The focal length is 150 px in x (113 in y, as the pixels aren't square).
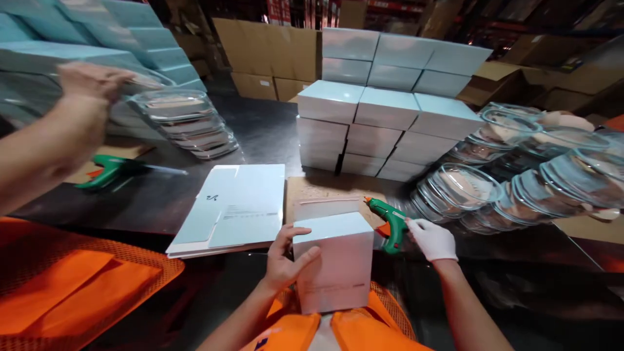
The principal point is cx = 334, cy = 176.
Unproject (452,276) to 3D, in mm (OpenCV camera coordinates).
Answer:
(201, 227, 264)

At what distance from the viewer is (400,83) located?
0.390 meters

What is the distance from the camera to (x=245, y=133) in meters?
0.644

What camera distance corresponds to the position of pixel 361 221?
0.313 meters

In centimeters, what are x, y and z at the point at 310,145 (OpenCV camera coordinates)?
(-7.0, -11.7, 43.7)

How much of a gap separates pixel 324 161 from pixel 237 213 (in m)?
0.294

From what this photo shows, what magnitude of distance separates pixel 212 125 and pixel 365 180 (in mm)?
526

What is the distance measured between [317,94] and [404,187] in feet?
1.408

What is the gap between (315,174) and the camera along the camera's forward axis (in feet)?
1.793

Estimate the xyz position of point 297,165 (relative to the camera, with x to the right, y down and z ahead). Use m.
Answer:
(-0.134, -0.055, 0.546)

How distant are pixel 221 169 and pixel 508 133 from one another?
69.1cm

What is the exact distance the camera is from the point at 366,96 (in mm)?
332

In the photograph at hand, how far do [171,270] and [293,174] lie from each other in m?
0.480

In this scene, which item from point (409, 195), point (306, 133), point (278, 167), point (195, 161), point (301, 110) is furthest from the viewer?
point (195, 161)

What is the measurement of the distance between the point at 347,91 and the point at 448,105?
0.246 meters

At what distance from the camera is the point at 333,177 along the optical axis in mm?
552

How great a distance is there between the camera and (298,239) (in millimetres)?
255

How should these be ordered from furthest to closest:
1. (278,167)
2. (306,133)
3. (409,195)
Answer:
(409,195) → (278,167) → (306,133)

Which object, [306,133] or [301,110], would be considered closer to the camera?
[301,110]

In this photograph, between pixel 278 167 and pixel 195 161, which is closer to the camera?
pixel 278 167

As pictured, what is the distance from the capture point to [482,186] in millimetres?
364

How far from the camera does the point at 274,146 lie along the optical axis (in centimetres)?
60.1

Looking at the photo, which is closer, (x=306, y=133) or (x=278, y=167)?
(x=306, y=133)
